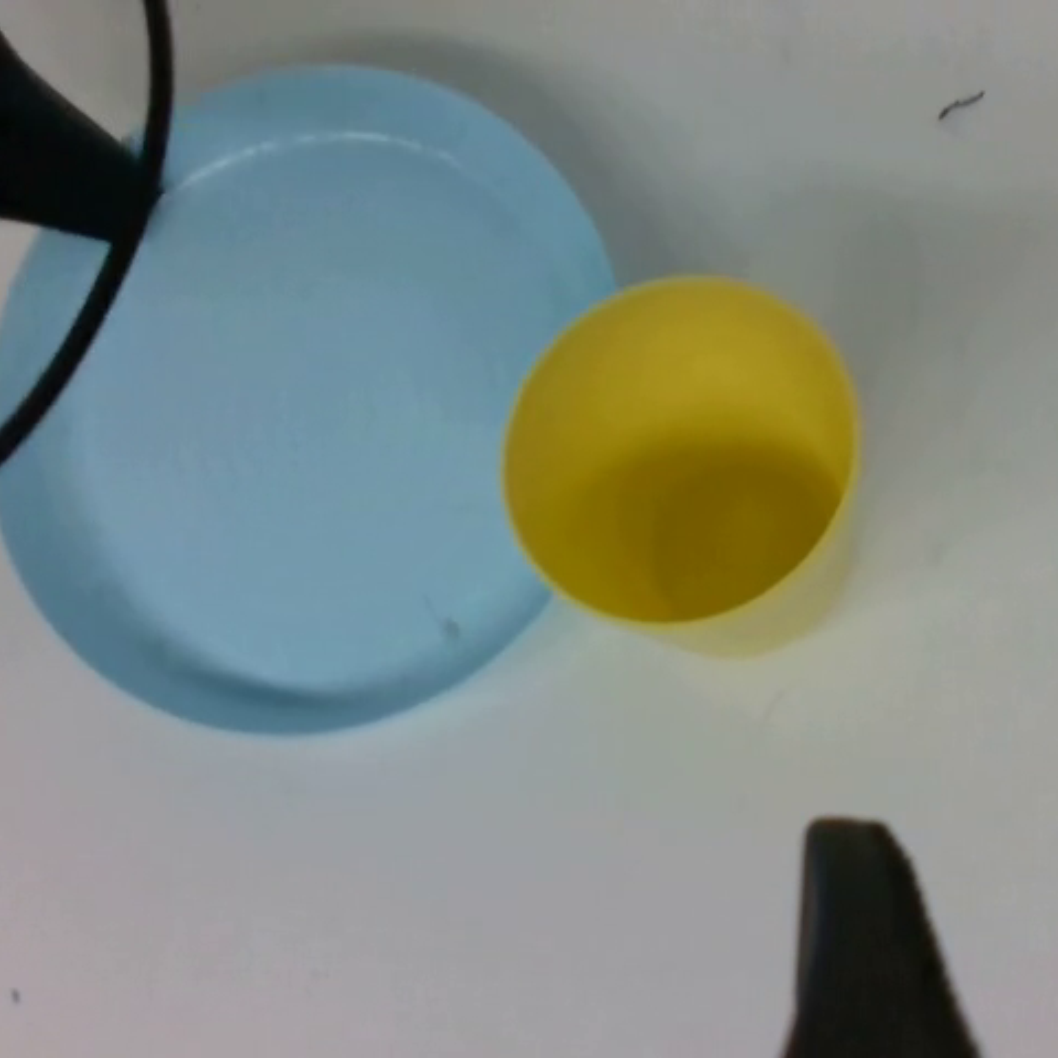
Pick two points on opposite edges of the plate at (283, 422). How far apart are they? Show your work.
Physical size ≈ 19.9 cm
Edges: (183, 717), (484, 111)
Size in the image = √((484 − 183)² + (717 − 111)²) = 677 px
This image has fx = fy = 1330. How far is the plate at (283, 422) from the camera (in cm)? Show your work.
Depth = focal length × physical size / size in the image = 1330 × 19.9 / 677 = 39.1 cm
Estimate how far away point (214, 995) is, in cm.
37.0
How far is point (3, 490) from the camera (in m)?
0.417
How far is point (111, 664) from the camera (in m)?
0.391
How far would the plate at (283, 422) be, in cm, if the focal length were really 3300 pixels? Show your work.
Depth = focal length × physical size / size in the image = 3300 × 19.9 / 677 = 97.0 cm
